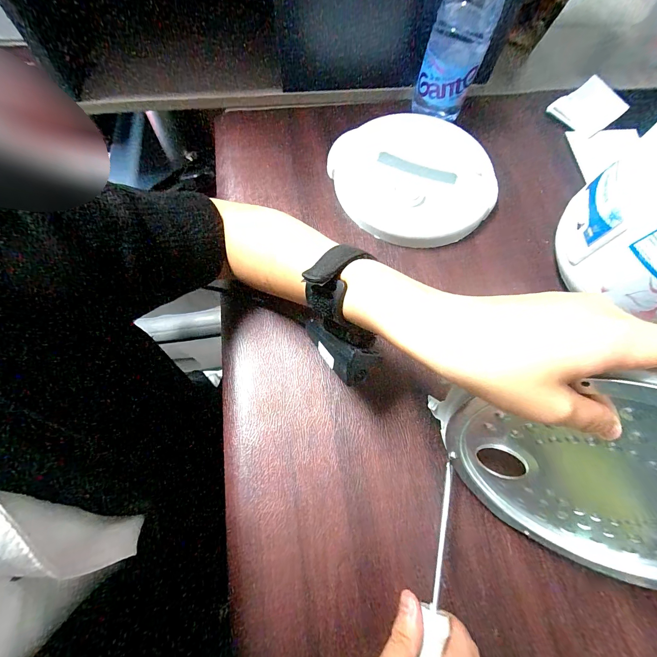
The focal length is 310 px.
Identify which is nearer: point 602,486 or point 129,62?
point 602,486

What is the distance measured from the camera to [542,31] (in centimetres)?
51.8

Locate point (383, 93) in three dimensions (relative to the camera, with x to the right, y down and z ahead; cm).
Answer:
(8.3, -35.9, 47.8)

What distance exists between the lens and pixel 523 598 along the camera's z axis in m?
0.261

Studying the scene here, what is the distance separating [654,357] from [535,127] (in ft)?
1.684

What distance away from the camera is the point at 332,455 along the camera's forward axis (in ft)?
0.977

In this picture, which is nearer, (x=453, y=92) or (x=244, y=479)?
(x=244, y=479)

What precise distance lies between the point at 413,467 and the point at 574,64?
33.12 inches

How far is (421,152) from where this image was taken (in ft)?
1.346

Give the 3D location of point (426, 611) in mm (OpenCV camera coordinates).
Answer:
(66, 192, 212)

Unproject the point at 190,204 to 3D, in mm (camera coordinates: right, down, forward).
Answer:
(-115, -102, 259)

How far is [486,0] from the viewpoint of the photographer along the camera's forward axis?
34.3 centimetres

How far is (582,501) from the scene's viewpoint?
0.221m

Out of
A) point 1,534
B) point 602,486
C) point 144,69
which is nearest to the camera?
point 1,534

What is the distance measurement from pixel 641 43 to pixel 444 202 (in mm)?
601

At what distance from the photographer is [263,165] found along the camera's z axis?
1.959 feet

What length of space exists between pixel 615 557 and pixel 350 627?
20.6cm

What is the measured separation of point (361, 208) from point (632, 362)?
1.035 ft

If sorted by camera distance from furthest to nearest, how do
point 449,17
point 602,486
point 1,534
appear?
point 449,17 → point 602,486 → point 1,534

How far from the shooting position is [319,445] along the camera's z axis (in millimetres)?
300

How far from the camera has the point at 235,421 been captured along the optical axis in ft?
0.997

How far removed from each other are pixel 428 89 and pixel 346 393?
0.410 m

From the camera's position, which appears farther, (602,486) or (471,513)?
(471,513)
